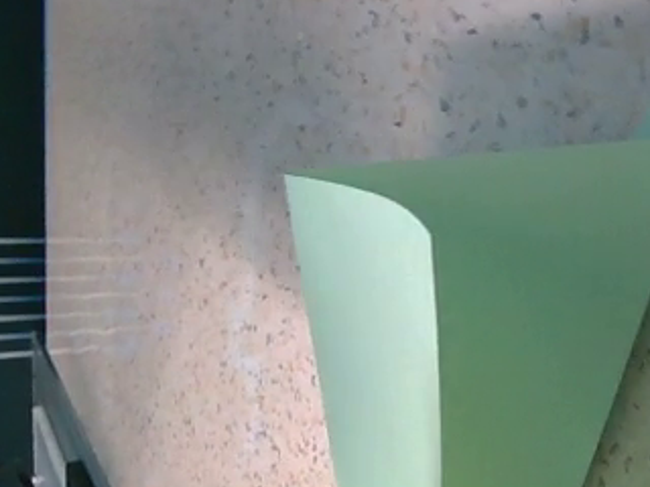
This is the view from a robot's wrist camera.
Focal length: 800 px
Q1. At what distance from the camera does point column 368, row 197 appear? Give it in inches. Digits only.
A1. 4.7

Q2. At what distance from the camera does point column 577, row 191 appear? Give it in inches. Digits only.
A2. 4.6

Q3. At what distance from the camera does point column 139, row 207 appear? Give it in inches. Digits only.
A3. 16.8

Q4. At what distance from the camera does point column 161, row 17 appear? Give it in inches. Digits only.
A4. 15.0

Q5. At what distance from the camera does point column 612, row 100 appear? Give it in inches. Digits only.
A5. 5.4

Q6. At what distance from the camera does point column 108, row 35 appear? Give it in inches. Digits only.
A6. 18.6

